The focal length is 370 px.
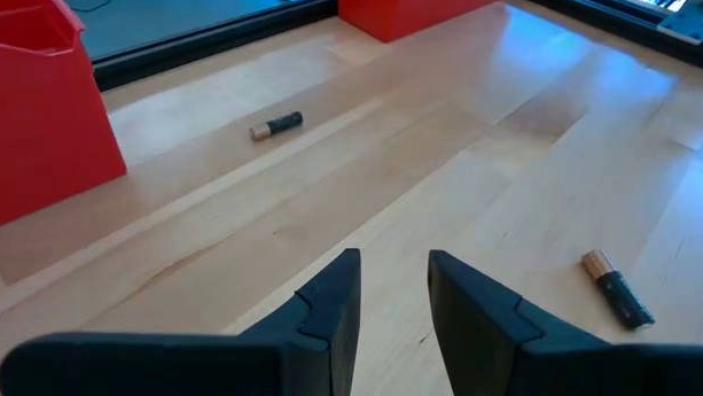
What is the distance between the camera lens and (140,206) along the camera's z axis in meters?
0.239

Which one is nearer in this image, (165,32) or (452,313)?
(452,313)

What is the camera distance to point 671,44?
0.460 metres

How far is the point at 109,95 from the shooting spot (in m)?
0.311

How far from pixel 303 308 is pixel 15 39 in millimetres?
293

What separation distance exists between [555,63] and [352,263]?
44.0cm

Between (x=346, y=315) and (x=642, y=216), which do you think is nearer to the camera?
(x=346, y=315)

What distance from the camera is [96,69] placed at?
0.998 ft

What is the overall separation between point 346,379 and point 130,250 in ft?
0.616

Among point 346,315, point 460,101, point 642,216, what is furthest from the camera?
point 460,101

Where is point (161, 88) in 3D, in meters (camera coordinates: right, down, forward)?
(-0.167, -0.096, 0.325)

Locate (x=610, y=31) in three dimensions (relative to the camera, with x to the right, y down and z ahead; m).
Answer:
(0.346, -0.222, 0.496)

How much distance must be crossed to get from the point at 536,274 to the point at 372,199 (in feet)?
0.380

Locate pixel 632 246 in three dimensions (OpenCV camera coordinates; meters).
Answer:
(0.195, 0.033, 0.256)

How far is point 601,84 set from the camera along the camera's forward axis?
0.403 m

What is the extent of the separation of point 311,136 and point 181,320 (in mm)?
168

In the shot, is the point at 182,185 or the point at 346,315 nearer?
the point at 346,315

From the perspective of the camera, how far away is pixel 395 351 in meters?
0.192

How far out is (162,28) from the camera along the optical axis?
15.85 inches

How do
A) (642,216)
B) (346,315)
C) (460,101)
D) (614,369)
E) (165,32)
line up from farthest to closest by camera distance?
(165,32) > (460,101) > (642,216) > (346,315) > (614,369)

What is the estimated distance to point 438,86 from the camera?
0.369 meters

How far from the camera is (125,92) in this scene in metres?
0.316

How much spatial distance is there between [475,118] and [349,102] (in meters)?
0.116
